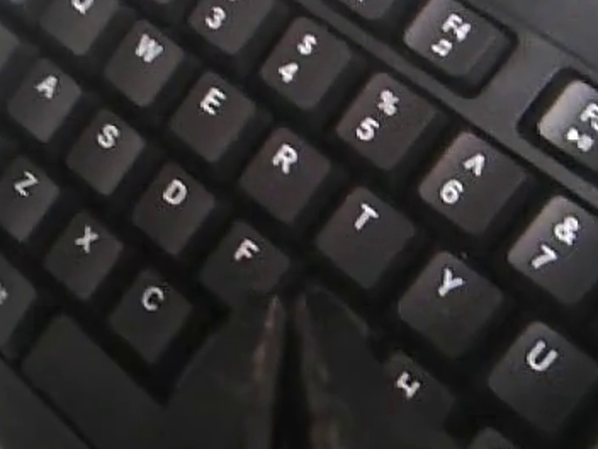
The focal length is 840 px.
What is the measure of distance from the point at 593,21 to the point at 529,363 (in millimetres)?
60

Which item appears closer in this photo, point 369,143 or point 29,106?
point 369,143

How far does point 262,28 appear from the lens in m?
0.160

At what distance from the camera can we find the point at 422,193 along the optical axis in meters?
0.150

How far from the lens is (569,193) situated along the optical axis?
14.5 centimetres

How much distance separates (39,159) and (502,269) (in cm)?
9.7

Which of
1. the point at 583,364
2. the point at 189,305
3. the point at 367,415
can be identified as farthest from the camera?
the point at 189,305

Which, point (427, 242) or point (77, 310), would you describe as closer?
point (427, 242)

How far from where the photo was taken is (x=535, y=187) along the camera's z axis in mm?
147

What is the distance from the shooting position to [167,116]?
6.61 inches

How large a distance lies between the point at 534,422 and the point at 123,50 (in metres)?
0.105

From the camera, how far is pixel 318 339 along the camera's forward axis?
0.101 metres

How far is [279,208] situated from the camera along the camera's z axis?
15.7 cm

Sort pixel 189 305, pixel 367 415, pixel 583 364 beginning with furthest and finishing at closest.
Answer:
pixel 189 305, pixel 583 364, pixel 367 415

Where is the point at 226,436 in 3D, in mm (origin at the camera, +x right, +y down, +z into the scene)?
(-7, 19, 79)

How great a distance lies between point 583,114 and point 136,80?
8.6 cm

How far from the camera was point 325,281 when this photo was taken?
156 millimetres

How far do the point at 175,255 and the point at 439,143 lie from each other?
2.17 inches

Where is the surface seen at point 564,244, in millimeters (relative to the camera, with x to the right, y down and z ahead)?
(44, 3, 143)

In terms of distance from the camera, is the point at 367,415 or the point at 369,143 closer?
the point at 367,415

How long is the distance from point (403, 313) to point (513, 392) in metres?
0.022

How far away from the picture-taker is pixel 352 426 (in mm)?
81

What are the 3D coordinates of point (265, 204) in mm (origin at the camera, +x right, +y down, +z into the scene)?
(-6, -4, 158)
